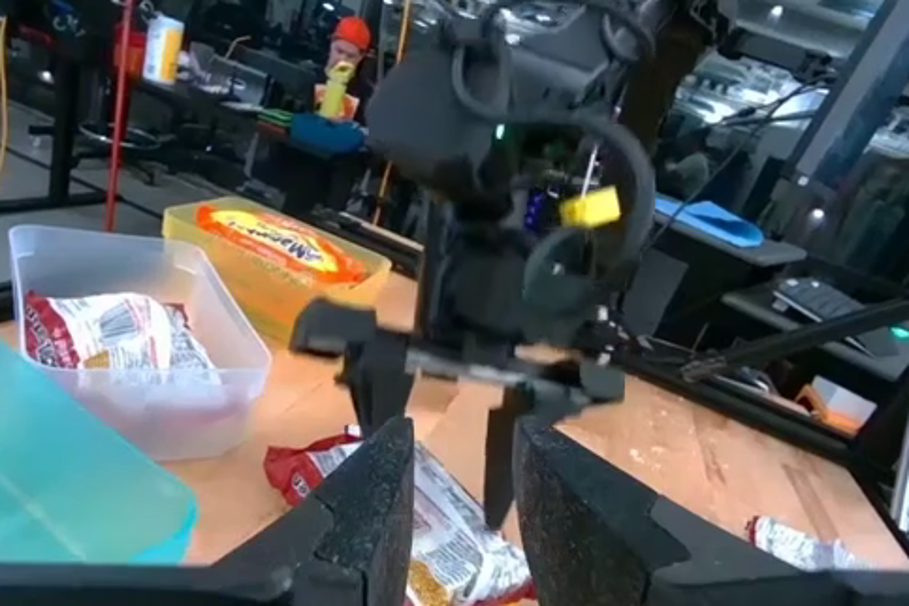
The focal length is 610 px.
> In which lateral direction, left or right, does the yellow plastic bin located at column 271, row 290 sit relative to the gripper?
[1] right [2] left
2
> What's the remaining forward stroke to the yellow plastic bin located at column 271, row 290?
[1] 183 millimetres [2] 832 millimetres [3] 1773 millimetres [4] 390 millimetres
4
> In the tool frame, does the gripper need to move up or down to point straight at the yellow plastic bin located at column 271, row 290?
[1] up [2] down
2
